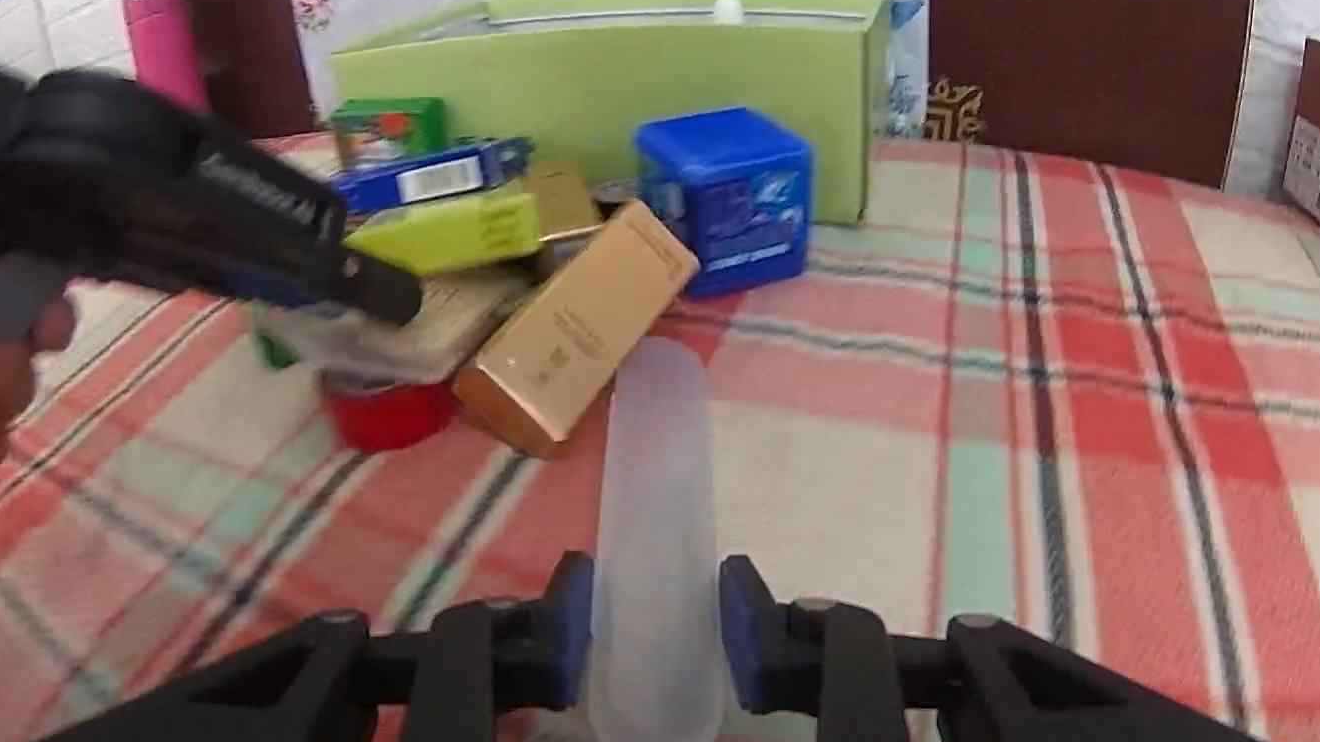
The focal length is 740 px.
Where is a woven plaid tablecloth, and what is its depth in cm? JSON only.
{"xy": [1099, 463], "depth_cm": 19.3}
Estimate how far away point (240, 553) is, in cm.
18.8
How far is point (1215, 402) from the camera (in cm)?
20.6
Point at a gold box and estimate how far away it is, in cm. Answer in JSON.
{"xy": [575, 328], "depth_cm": 21.6}
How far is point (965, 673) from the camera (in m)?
0.08
